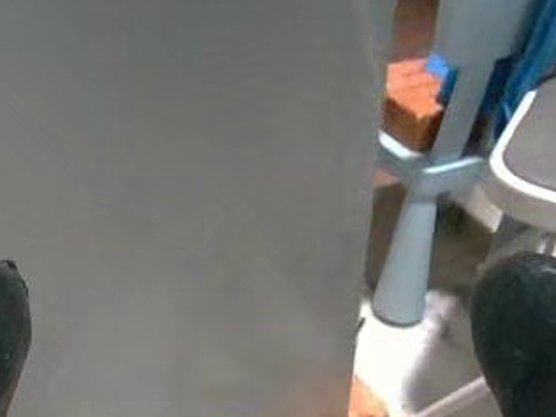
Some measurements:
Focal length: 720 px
- Compute the depth of the surface at 544,226 in camera coordinates.
- It's about 31.6in away.
- what is distance of the surface at 284,182 to the camera
- The camera is 19.7in from the surface at 284,182.
- dist the surface at 171,27 to the surface at 544,226?
- About 21.9in.
- For this image, is the surface at 171,27 less than 8in away from the camera?
- no
